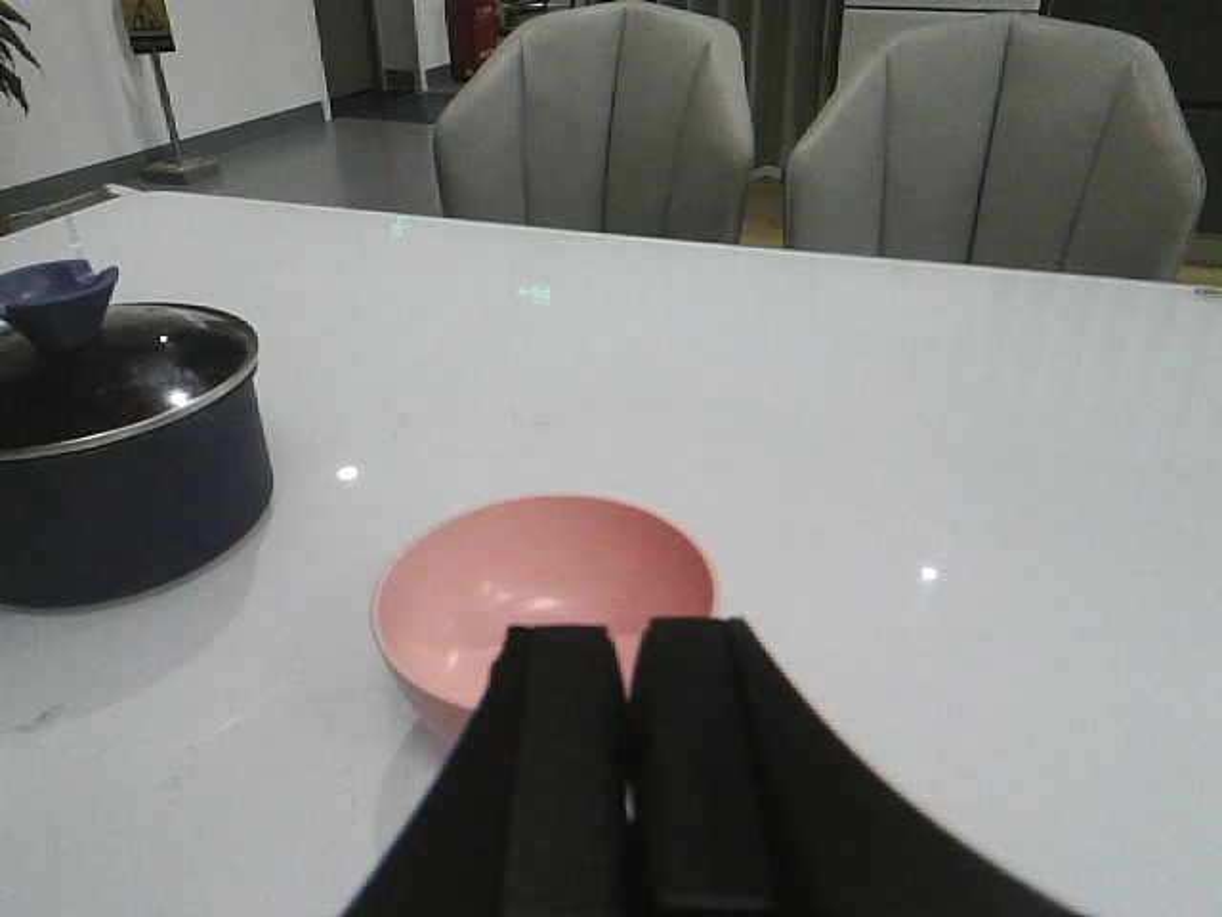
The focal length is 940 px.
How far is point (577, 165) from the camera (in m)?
1.439
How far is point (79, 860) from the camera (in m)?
0.333
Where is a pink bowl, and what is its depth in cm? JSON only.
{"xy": [558, 558], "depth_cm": 42.9}
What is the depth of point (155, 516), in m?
0.446
